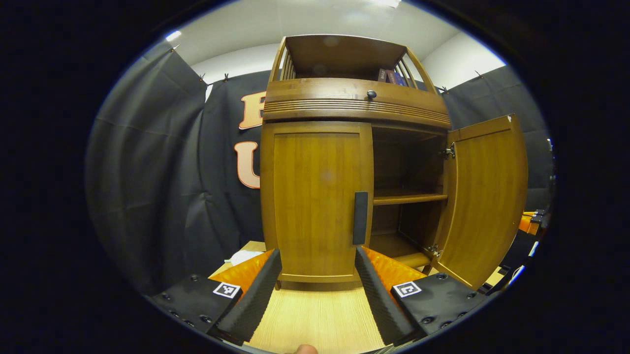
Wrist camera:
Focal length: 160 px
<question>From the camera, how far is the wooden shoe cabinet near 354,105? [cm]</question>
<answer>approx. 32.7 cm</answer>
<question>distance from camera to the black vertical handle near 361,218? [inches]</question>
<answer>approx. 12.5 in</answer>
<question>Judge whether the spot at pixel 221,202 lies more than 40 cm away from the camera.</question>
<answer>yes</answer>
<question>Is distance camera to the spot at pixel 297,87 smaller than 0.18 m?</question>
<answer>no</answer>
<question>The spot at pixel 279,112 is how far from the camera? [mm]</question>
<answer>approx. 327 mm</answer>
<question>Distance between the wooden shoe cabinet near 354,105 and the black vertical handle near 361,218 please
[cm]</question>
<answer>approx. 29.2 cm</answer>
